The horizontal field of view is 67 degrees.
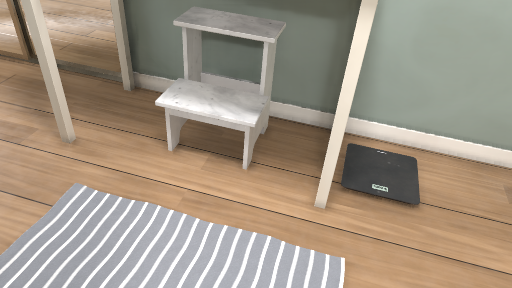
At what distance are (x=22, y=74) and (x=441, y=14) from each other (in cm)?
203.2

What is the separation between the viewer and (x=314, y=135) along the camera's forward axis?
179.4cm

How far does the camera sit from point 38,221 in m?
1.275

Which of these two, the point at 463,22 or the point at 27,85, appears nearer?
the point at 463,22

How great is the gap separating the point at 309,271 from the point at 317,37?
3.108ft

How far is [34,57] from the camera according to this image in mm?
2176

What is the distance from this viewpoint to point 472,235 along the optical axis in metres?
1.372

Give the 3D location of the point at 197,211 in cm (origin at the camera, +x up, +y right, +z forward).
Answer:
(-24.0, -20.8, 137.1)

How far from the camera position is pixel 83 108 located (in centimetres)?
183.8

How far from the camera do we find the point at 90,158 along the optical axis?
155.6 cm

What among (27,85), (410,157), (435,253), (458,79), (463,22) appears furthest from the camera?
(27,85)

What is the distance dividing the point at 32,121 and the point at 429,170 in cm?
175.6

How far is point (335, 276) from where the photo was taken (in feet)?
3.896

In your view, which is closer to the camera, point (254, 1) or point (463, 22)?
point (463, 22)

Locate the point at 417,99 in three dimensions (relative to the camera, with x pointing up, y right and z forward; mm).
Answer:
(190, 691, 1651)

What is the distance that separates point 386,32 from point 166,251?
1.161m

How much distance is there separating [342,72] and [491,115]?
0.636 meters

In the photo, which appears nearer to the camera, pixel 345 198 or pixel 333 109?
pixel 345 198

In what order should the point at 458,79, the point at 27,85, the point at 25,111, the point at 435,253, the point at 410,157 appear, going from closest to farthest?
the point at 435,253, the point at 458,79, the point at 410,157, the point at 25,111, the point at 27,85

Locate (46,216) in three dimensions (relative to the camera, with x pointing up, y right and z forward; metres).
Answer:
(-0.243, -0.703, 1.294)

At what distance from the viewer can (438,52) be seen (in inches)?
59.76

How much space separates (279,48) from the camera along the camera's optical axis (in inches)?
66.76

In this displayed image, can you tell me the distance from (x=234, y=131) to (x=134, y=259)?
0.769 m
